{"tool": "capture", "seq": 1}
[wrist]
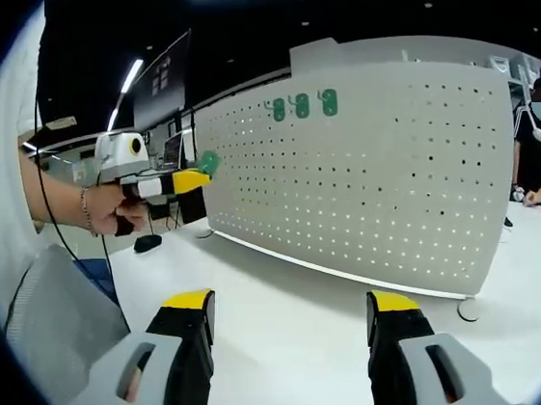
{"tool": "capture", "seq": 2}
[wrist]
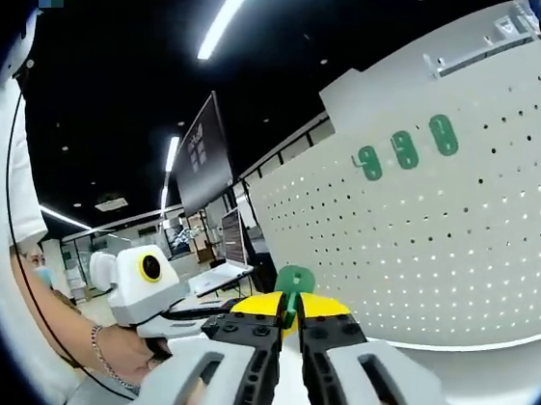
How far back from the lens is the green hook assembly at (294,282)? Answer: around 12.2 centimetres
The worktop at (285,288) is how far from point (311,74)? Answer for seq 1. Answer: around 38.2 centimetres
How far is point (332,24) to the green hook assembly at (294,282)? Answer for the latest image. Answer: around 252.8 centimetres
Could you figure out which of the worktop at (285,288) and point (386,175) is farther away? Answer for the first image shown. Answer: the worktop at (285,288)
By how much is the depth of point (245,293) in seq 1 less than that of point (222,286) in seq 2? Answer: 33.6 centimetres
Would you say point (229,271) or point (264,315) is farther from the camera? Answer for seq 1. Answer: point (229,271)
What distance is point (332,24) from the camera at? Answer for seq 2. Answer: around 152.3 centimetres
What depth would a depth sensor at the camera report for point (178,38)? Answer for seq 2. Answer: around 131.4 centimetres
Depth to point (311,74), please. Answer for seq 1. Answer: around 29.0 centimetres
